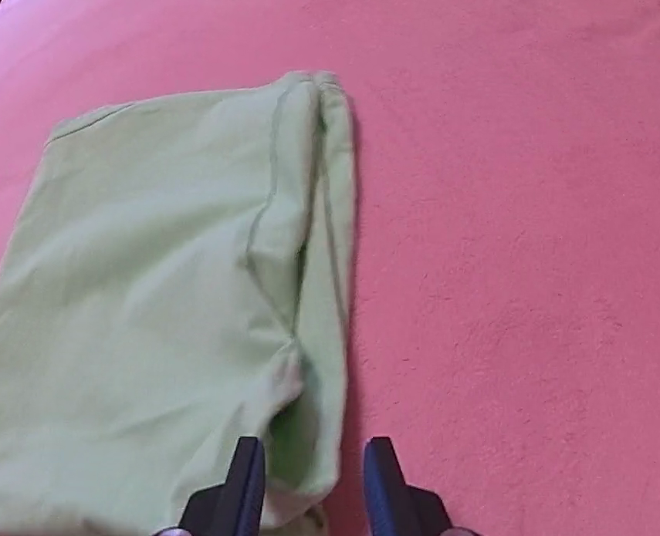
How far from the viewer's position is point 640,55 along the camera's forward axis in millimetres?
276

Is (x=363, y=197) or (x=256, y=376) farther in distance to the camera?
(x=363, y=197)

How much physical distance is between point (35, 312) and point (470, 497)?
0.259m

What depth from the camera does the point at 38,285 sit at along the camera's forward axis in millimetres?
264

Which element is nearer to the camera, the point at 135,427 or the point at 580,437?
the point at 580,437

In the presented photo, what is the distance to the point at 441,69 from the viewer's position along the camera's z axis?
0.294 metres

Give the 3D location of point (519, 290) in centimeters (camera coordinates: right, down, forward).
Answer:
(8.2, 0.8, 19.4)

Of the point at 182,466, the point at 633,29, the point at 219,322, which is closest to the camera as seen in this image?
the point at 182,466

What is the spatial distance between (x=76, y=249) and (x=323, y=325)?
0.582 ft

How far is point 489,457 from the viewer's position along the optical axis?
0.158 metres

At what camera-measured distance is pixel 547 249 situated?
0.665 feet

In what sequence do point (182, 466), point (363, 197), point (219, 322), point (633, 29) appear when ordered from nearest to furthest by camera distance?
point (182, 466)
point (219, 322)
point (363, 197)
point (633, 29)

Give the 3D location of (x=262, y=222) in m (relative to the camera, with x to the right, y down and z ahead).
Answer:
(-0.034, -0.024, 0.242)

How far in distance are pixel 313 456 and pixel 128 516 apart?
8.6 centimetres

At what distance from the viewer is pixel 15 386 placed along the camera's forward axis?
0.223 m

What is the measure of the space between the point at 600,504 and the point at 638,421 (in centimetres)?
3.7

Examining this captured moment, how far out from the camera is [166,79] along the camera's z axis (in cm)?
36.8

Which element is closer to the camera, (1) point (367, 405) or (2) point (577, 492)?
(2) point (577, 492)

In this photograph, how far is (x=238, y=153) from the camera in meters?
0.280

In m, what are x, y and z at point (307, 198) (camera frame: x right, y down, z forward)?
(-0.011, -0.036, 0.242)

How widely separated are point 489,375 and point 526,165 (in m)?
0.120

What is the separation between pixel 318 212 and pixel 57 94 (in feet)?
1.240

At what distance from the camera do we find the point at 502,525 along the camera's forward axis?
0.142 m
